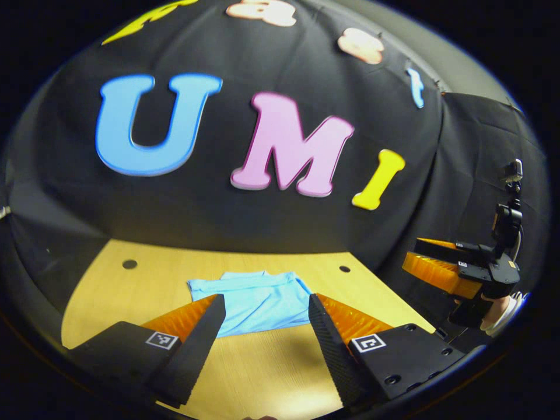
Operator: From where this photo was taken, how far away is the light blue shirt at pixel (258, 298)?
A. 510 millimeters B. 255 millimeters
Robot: A
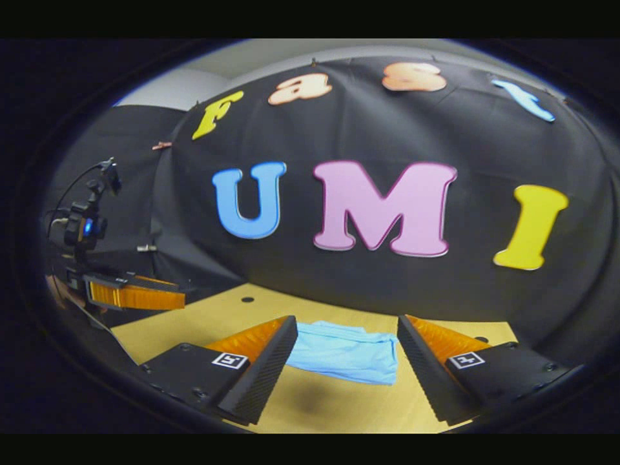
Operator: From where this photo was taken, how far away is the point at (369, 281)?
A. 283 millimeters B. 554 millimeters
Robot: B
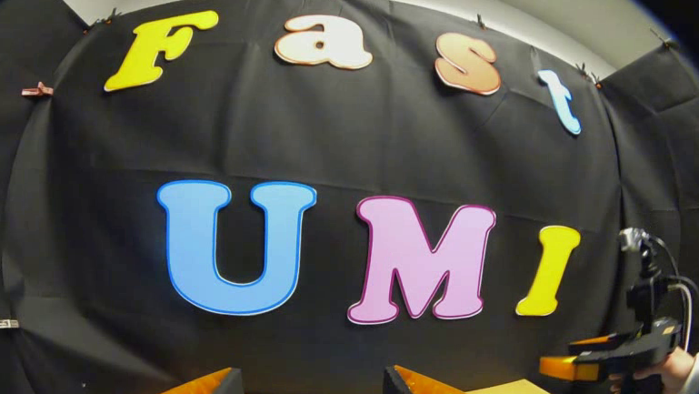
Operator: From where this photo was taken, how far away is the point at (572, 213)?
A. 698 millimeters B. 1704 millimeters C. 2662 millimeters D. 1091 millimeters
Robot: A
